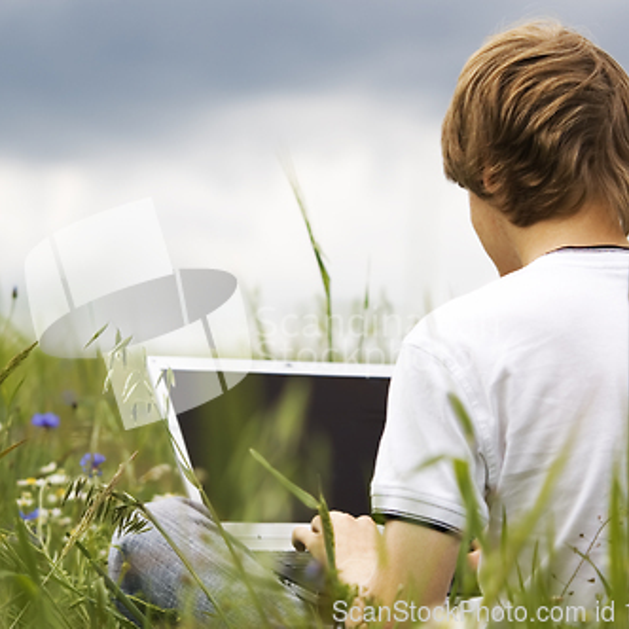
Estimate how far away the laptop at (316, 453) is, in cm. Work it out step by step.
Edges: (147, 367), (392, 367)
Actual span ≈ 29.0 cm
Span in pixels = 392 - 147 = 245 px
Focal length ≈ 2350 px
Distance = focal length * actual span / span in pixels = 2350 * 29.0 / 245 = 278.2 cm
